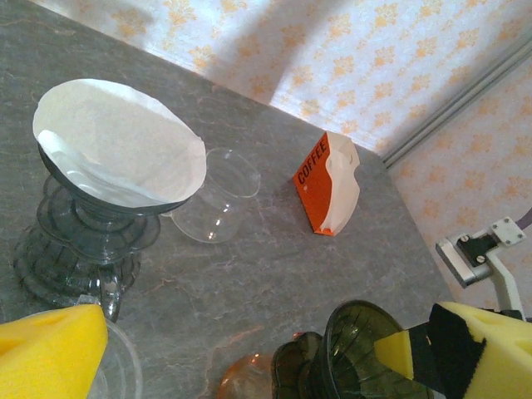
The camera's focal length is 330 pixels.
<question>To bring the dark grey dripper at pixel x=87, y=219 to the olive-green dripper at pixel x=366, y=353, should the robot move it toward the left or the right side of the image?</question>
<answer>Right.</answer>
<question>Seen from the wrist camera, is moving the white paper coffee filter at pixel x=117, y=140 toward the olive-green dripper at pixel x=366, y=353 a move to the right or to the left?</question>
<answer>Right.</answer>
<question>can you tell me if the white paper coffee filter at pixel x=117, y=140 is down or up from the dark grey dripper at pixel x=87, y=219 in the picture?</question>
<answer>Up.</answer>
<question>Looking at the photo, should the gripper move up or down to increase its distance from the olive-green dripper at pixel x=366, y=353?</question>
<answer>Up.</answer>
